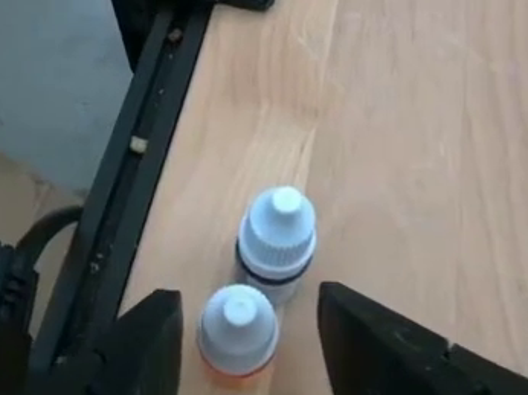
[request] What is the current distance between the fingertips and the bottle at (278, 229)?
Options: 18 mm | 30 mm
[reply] 18 mm
